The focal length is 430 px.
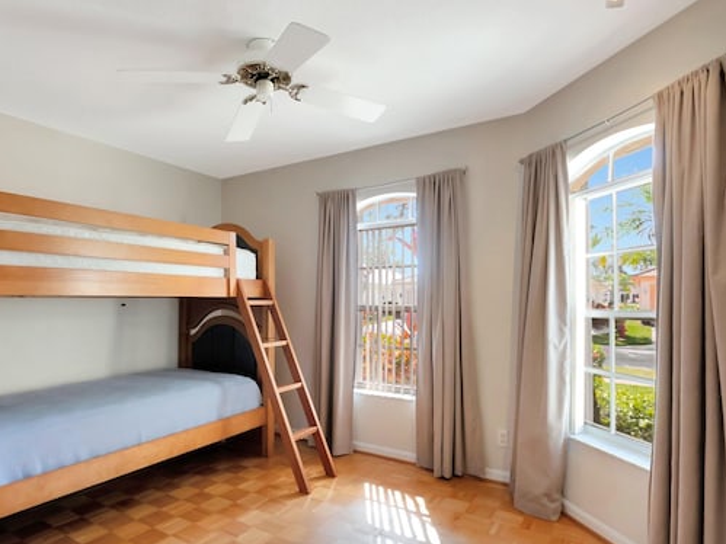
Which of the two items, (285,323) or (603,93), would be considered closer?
(603,93)

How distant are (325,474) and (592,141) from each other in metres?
2.75

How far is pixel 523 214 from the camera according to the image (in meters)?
2.83

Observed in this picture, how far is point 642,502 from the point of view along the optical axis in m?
2.11

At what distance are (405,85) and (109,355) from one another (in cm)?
300

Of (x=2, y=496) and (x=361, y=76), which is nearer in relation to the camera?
(x=2, y=496)

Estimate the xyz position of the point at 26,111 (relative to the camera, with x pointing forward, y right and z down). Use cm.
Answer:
(274, -223, -106)

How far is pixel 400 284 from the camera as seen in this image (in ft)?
11.5

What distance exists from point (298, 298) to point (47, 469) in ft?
7.45

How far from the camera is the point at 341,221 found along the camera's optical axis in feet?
11.9

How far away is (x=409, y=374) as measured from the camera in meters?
3.47

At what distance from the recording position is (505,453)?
303cm

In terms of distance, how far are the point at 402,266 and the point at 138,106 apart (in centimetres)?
219

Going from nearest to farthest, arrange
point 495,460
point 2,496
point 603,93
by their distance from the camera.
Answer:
point 2,496 → point 603,93 → point 495,460

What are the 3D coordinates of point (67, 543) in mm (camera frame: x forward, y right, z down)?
(2159, -1549, 1422)

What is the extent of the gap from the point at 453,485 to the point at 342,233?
6.71 ft

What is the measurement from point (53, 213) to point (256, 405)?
1.92 m

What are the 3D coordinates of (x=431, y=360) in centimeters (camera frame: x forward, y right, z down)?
(318, 49, 64)

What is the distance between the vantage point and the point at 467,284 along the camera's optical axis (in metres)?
3.12

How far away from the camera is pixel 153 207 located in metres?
3.76

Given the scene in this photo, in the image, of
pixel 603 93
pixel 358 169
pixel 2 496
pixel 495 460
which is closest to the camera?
pixel 2 496

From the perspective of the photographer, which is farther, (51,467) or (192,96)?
(192,96)

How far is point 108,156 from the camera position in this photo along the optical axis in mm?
3402
